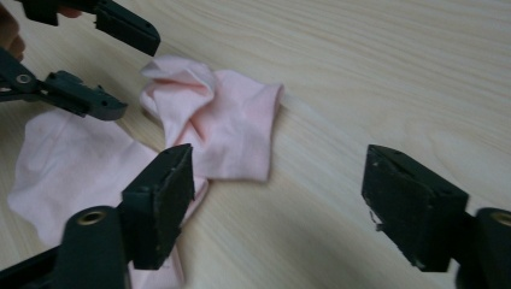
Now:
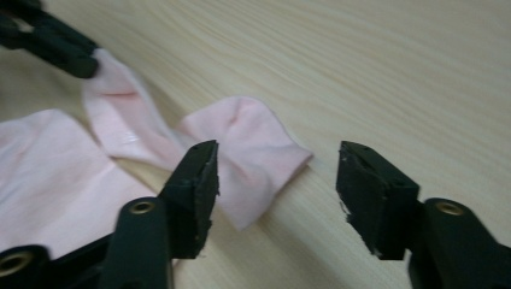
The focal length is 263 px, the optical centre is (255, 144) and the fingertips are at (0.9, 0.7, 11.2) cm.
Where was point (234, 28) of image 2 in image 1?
[231, 9]
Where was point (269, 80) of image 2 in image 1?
[266, 50]
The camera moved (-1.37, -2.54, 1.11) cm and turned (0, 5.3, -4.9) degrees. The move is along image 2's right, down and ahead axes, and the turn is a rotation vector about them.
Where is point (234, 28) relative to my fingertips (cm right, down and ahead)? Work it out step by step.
In image 1: (231, 9)
Lens distortion: small
Corrected for the turn = (231, 9) rotated by (0, -5.3, 4.9) degrees = (218, 5)
Shift in y = 5 - 28 = -23 px
Pixels from centre = 5 - 144 = -139 px
Depth = (focal length × move down - pixels from centre × move ahead) / shift = (263 × (-2.54) - (-139) × 1.11) / (-23) = (-668.02 - (-154.29)) / (-23) = -513.73 / (-23) = 22.3 cm
Right of the camera = (x - centre x) × depth / focal length = (234 - 255) × 22.3 / 263 = -1.8 cm
Down from the camera = (y - centre y) × depth / focal length = (28 - 144) × 22.3 / 263 = -9.8 cm
From the fingertips = (right, down, depth) - fingertips = (-1.8, -9.8, 22.3) - (0.9, 0.7, 11.2) = (-2.7, -10.5, 11.1) cm
Would the fingertips close on that exact spot? no
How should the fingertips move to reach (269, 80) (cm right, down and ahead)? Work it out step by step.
In image 1: (266, 50)
Lens distortion: small
Corrected for the turn = (266, 50) rotated by (0, -5.3, 4.9) degrees = (250, 50)
Shift in y = 50 - 80 = -30 px
Pixels from centre = 50 - 144 = -94 px
Depth = (focal length × move down - pixels from centre × move ahead) / shift = (263 × (-2.54) - (-94) × 1.11) / (-30) = (-668.02 - (-104.34)) / (-30) = -563.68 / (-30) = 18.8 cm
Right of the camera = (x - centre x) × depth / focal length = (269 - 255) × 18.8 / 263 = 1.0 cm
Down from the camera = (y - centre y) × depth / focal length = (80 - 144) × 18.8 / 263 = -4.6 cm
From the fingertips = (right, down, depth) - fingertips = (1.0, -4.6, 18.8) - (0.9, 0.7, 11.2) = (0.1, -5.3, 7.6) cm
Would the fingertips close on that exact spot? no
